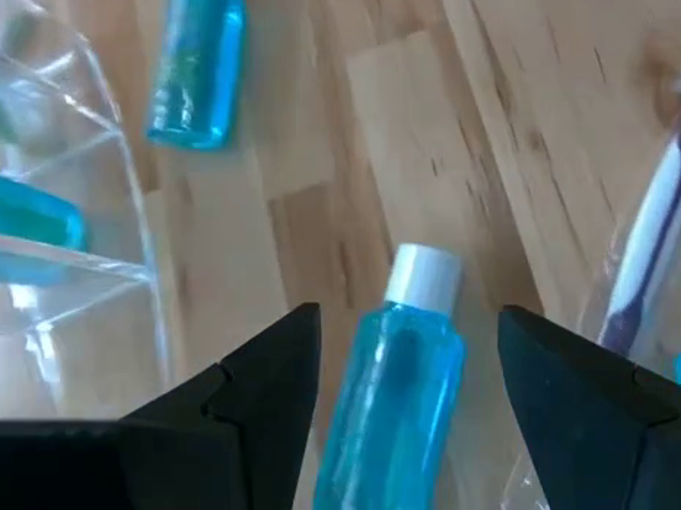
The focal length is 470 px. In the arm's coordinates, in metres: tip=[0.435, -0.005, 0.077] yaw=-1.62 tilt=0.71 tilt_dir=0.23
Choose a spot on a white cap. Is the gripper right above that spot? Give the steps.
White cap: pixel (425, 279)
Where the gripper would land: (430, 355)
Error right in the picture ~ 0.000 m
Error up in the picture ~ 0.023 m
Picture right, in the arm's axes = (cos(yaw), sin(yaw)) = (cos(-1.62), sin(-1.62)) = (-0.049, -0.999)
Picture up, in the arm's axes = (-sin(yaw), cos(yaw)) = (0.999, -0.049)
Move = error right * picture right + error up * picture up = 0.000 * (-0.049, -0.999) + 0.023 * (0.999, -0.049) = (0.023, -0.001) m
Target = tip + move = (0.435, -0.005) + (0.023, -0.001) = (0.458, -0.006) m
Distance to move = sqrt(0.023**2 + (-0.001)**2) = 0.023 m
Lined up (within 0.02 m)? 0.023 >= 0.02, so no
